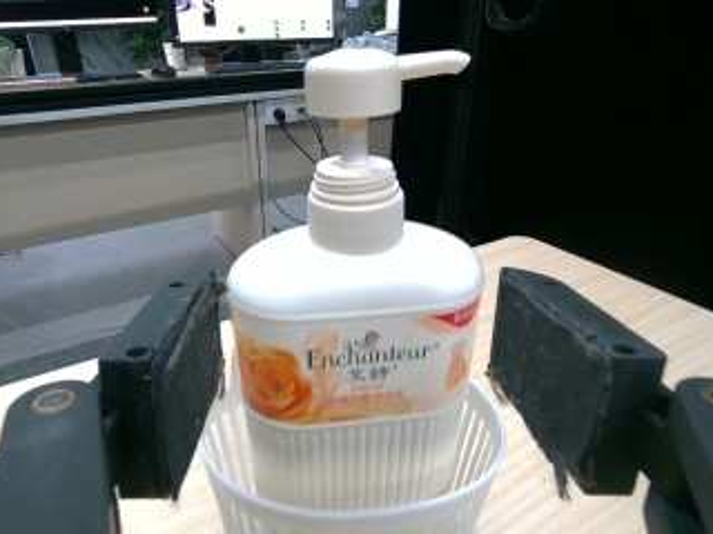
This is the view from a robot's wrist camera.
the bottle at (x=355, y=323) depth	17.1 centimetres
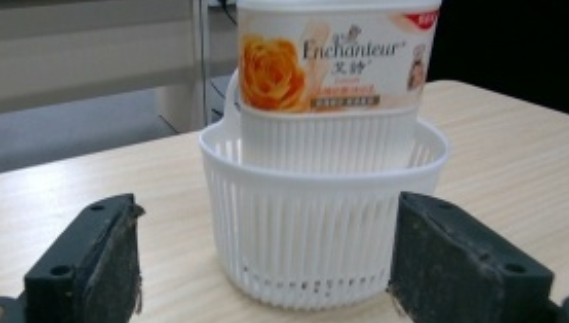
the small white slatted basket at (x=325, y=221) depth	23.5 centimetres
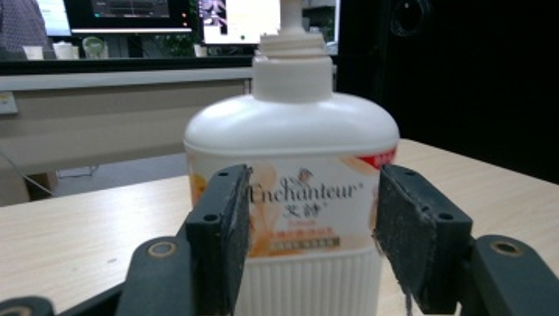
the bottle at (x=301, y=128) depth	13.5 centimetres
